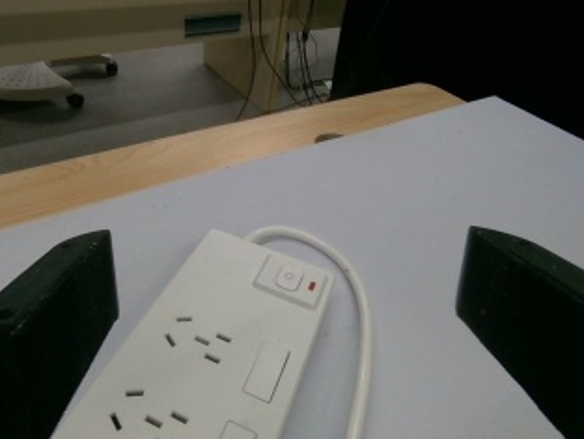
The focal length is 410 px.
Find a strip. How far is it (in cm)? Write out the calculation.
Location: (221, 344)
Opposite edges: (128, 337), (293, 396)
Span in pixels = √((293 − 128)² + (396 − 337)²) = 175 px
Actual span ≈ 8.5 cm
Depth = focal length × actual span ÷ span in pixels = 410 × 8.5 ÷ 175 = 19.9 cm
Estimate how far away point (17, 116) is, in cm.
156.9
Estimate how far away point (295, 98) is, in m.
1.75
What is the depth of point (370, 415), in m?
0.21
